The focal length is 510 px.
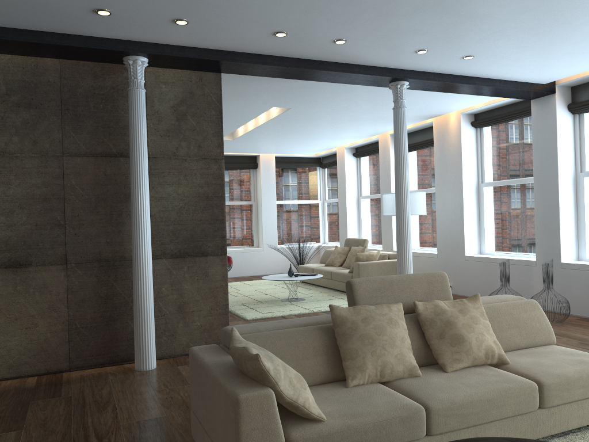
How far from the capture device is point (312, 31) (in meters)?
4.51

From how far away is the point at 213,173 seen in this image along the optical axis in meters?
5.29

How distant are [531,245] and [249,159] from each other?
730 centimetres

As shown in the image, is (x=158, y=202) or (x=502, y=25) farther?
(x=158, y=202)

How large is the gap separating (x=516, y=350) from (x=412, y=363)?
3.29ft

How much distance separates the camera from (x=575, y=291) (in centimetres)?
651

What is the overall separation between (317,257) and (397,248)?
24.3 feet

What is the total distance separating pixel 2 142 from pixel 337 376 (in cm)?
363

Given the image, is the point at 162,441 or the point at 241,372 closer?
the point at 241,372

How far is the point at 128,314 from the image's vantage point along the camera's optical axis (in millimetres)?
4944

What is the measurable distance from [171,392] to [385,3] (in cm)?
349

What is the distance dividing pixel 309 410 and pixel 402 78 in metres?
4.34

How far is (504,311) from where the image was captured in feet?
11.9

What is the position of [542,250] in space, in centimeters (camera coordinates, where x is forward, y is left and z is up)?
(695, -338, -40)

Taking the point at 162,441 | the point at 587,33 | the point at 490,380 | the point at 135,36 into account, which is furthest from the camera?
the point at 587,33

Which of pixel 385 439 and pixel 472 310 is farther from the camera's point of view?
pixel 472 310

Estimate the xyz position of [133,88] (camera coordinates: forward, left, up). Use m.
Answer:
(4.70, 1.49, 1.22)

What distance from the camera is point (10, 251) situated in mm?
4554

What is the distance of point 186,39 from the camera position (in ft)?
15.1

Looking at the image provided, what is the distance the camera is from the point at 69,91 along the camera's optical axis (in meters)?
4.76

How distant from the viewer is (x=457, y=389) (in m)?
2.79

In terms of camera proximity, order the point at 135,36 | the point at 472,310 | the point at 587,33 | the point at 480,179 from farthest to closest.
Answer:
the point at 480,179 > the point at 587,33 > the point at 135,36 > the point at 472,310

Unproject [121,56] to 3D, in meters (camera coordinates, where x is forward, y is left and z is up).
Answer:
(4.67, 1.58, 1.51)
